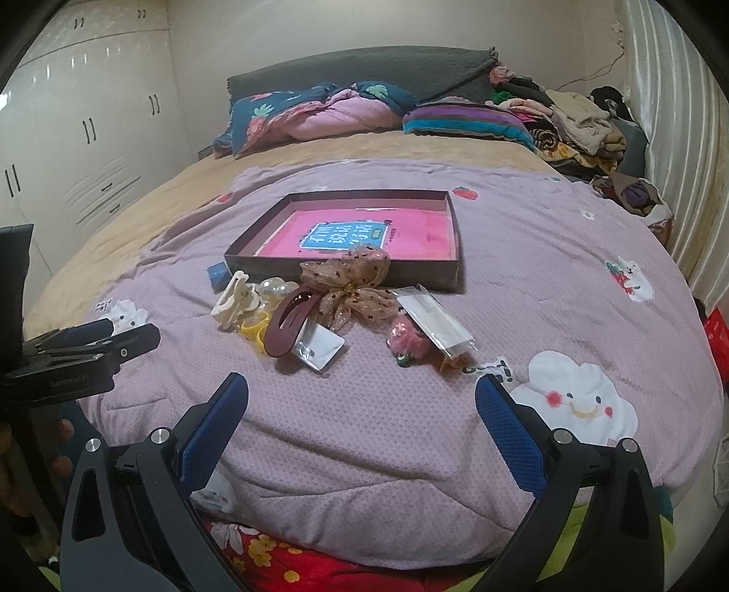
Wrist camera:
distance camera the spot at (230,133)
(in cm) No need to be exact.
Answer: 132
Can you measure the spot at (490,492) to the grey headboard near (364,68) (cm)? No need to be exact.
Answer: 230
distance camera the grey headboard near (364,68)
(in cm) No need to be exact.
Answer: 154
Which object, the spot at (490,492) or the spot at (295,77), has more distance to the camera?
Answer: spot at (295,77)
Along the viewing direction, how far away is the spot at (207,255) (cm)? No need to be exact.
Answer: 43
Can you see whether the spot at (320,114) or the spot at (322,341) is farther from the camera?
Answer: spot at (320,114)
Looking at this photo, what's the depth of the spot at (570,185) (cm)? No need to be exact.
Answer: 56
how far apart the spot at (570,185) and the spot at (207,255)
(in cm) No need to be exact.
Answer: 87
